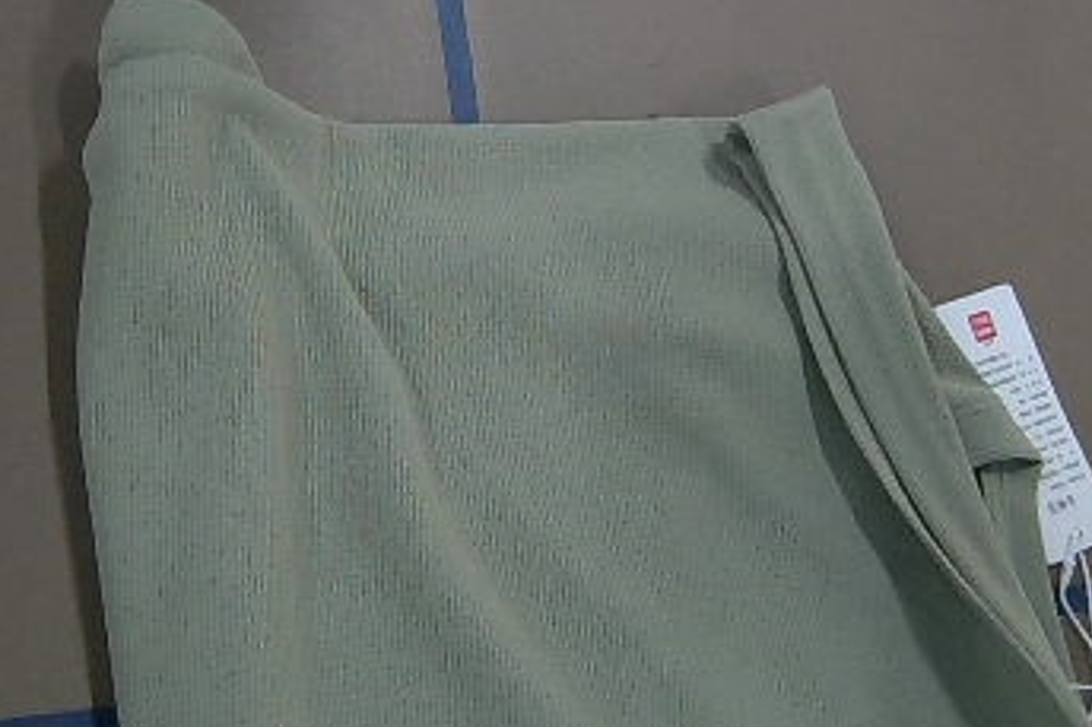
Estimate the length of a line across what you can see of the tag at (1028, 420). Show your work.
Actual span ≈ 9.9 cm
Edge pixels: (974, 297), (1084, 546)
Span in pixels = √((1084 − 974)² + (546 − 297)²) = 272 px
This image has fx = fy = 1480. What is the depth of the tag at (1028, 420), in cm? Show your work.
Distance = focal length × actual span ÷ span in pixels = 1480 × 9.9 ÷ 272 = 53.9 cm
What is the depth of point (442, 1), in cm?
52.7
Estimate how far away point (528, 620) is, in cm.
45.0
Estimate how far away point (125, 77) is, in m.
0.448
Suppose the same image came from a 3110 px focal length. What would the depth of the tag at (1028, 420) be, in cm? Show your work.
Distance = focal length × actual span ÷ span in pixels = 3110 × 9.9 ÷ 272 = 113.2 cm
